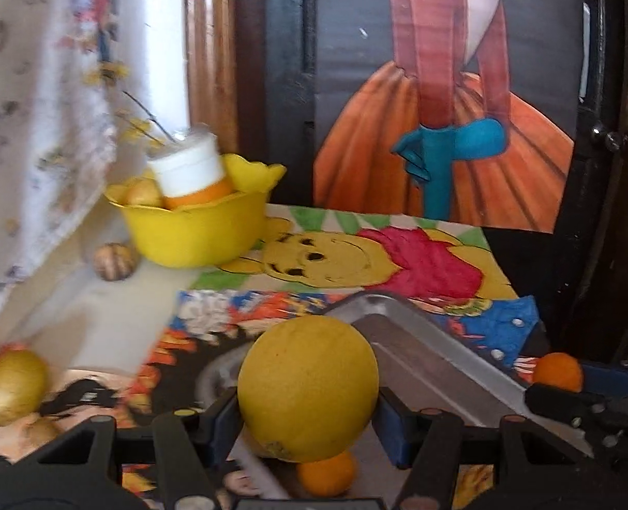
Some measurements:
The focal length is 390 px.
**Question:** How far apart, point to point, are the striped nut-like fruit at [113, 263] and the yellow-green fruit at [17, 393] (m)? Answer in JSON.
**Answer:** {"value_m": 0.220}

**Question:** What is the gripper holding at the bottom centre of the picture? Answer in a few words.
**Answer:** A round yellow fruit

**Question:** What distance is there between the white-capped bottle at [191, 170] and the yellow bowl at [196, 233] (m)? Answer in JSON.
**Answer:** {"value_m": 0.070}

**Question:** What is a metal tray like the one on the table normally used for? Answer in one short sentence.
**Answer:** It is used for holding, carrying or baking food.

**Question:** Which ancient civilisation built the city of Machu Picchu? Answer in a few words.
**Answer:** The Inca

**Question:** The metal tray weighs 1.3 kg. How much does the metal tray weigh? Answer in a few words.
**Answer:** 1.3 kg

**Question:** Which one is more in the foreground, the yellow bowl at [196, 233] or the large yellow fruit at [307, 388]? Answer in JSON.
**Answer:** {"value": "large yellow fruit"}

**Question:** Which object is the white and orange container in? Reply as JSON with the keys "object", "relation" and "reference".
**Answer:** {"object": "white and orange container", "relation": "in", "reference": "yellow bowl"}

